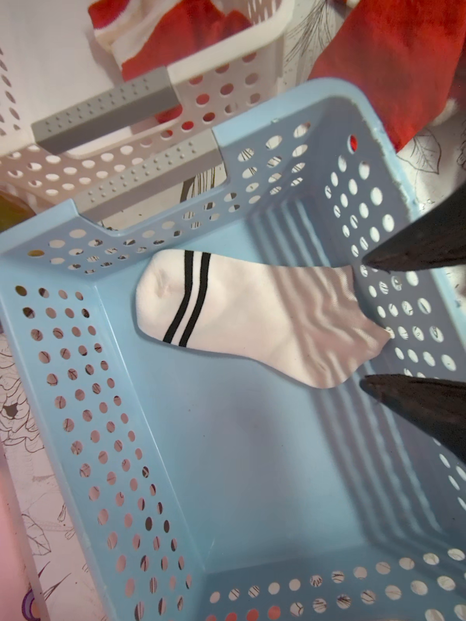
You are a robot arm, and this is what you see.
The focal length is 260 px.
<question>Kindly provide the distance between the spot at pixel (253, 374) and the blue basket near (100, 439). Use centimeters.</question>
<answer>It comes to 11.2 cm.</answer>
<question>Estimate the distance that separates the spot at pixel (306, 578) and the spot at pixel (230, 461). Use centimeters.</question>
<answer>The distance is about 9.2 cm.</answer>
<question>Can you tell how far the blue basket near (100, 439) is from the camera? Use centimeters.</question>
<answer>Maybe 17.4 cm.</answer>
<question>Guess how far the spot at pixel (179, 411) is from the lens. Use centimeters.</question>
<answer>It's about 21.6 cm away.</answer>
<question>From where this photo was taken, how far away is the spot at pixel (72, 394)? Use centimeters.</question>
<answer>I'd say 16.9 cm.</answer>
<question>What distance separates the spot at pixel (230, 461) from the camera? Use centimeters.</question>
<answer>Close to 20.8 cm.</answer>
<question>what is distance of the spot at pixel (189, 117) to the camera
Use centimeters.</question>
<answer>The camera is 17.5 cm from the spot at pixel (189, 117).</answer>
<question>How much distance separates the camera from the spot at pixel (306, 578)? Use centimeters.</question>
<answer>18.1 cm.</answer>
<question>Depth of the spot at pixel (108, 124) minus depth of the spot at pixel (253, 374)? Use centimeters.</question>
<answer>Approximately -5.5 cm.</answer>
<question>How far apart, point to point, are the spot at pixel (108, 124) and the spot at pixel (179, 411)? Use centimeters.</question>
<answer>approx 20.3 cm</answer>
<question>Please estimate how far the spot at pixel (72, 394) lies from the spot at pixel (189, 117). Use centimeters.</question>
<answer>About 19.5 cm, straight-line.</answer>
